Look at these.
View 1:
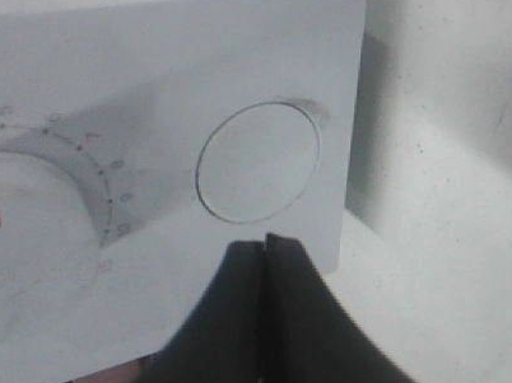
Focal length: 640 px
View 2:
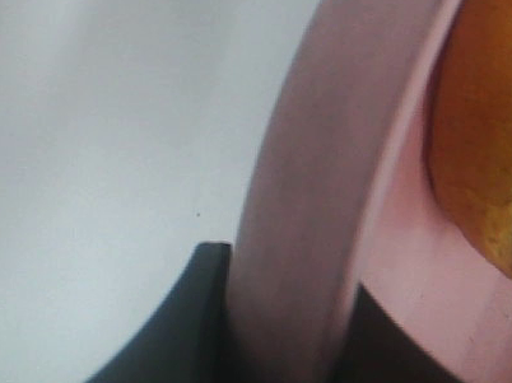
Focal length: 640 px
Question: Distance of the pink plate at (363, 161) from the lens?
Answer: 7.2 cm.

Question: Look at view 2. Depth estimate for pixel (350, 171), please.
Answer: 7.3 cm.

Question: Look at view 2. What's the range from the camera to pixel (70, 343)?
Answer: 30.4 cm.

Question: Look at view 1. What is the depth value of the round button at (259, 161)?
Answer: 16.9 cm.

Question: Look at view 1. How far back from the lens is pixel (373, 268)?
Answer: 21.6 cm.

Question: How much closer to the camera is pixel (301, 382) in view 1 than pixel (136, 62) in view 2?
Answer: 22.1 cm.

